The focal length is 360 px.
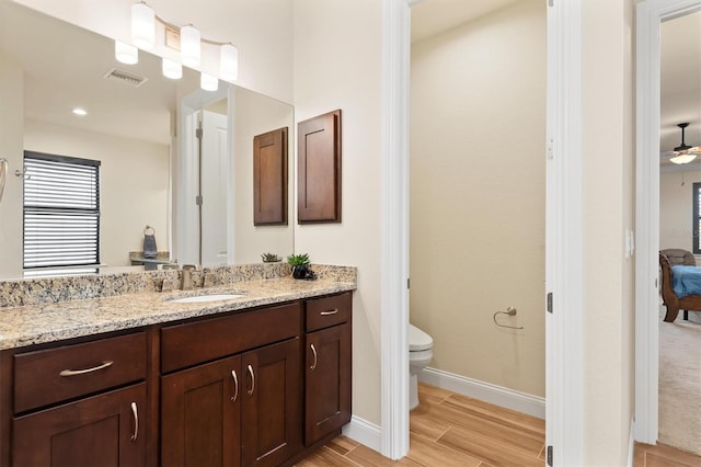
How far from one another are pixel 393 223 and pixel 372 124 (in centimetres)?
58

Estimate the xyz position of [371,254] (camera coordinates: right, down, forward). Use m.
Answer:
(0.12, 0.12, 2.07)

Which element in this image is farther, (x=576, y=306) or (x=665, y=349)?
(x=665, y=349)

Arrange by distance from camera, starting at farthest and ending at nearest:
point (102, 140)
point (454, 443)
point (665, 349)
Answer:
1. point (665, 349)
2. point (454, 443)
3. point (102, 140)

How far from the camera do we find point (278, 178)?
243 cm

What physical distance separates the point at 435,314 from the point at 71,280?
93.1 inches

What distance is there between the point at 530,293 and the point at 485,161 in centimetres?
97

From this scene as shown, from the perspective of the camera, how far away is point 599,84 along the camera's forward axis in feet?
4.59

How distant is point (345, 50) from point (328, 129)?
1.57ft

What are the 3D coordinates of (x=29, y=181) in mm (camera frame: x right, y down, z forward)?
(-1339, -217, 1507)

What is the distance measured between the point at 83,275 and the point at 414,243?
226 centimetres

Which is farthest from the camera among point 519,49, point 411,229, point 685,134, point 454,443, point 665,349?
point 685,134

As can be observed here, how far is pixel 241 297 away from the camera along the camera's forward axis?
1.65 meters

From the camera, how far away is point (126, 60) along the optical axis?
172cm

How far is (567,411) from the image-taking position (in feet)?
4.75

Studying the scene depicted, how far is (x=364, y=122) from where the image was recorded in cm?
210

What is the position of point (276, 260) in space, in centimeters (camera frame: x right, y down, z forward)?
(-49, 18, 241)

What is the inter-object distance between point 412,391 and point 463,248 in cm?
110

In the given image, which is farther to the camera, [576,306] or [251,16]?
[251,16]

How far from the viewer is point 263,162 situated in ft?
7.86

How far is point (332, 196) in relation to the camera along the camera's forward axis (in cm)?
222

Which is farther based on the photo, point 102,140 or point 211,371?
point 102,140

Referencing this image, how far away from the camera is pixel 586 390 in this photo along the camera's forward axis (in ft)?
4.67
